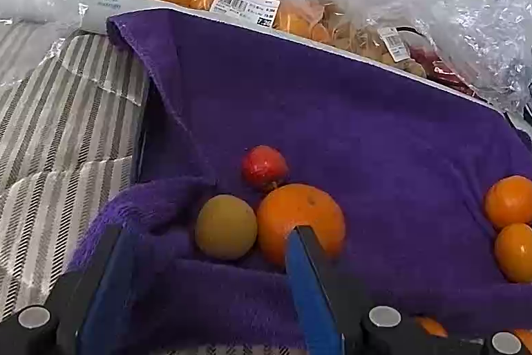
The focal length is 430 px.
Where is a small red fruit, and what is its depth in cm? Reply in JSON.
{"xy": [264, 167], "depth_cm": 21.2}
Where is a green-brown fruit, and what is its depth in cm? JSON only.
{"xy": [224, 225], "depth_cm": 17.1}
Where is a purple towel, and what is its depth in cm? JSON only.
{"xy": [340, 104], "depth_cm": 31.4}
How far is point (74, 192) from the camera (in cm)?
19.3
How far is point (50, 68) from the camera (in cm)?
26.7
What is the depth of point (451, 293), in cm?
15.5
